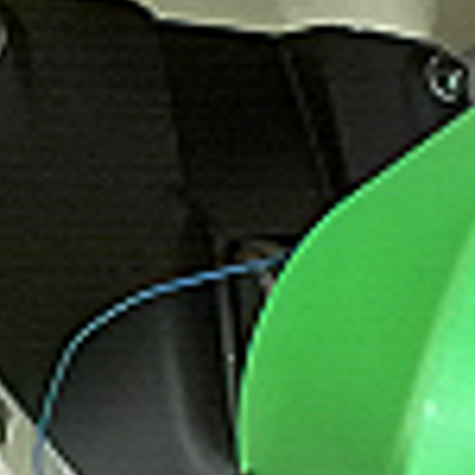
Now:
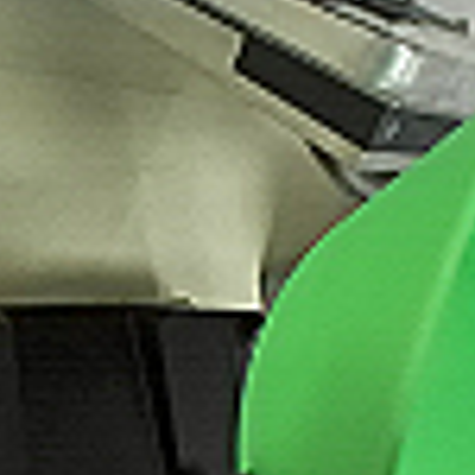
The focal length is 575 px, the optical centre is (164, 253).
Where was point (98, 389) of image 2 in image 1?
[249, 103]
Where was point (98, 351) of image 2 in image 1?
[246, 66]
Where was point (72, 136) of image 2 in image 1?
out of view
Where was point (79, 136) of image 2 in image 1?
out of view
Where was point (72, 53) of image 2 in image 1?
out of view
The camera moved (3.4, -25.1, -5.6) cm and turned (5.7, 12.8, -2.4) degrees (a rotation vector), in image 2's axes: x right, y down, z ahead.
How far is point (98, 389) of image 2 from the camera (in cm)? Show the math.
In image 1: (249, 103)
Lens distortion: small
Corrected for the turn = (249, 103) rotated by (-5.7, -12.8, 2.4) degrees = (124, 165)
Parallax in y = 165 − 389 = -224 px
Pixels from centre = 165 − 253 = -88 px
Depth = (focal length × move down − pixels from centre × move ahead) / parallax = (575 × (-25.1) − (-88) × (-5.6)) / (-224) = (-14432.5 − 492.8) / (-224) = -14925.3 / (-224) = 66.6 cm
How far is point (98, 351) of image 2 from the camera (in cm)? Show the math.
In image 1: (246, 66)
Lens distortion: small
Corrected for the turn = (246, 66) rotated by (-5.7, -12.8, 2.4) degrees = (123, 130)
Parallax in y = 130 − 351 = -221 px
Pixels from centre = 130 − 253 = -123 px
Depth = (focal length × move down − pixels from centre × move ahead) / parallax = (575 × (-25.1) − (-123) × (-5.6)) / (-221) = (-14432.5 − 688.8) / (-221) = -15121.3 / (-221) = 68.4 cm
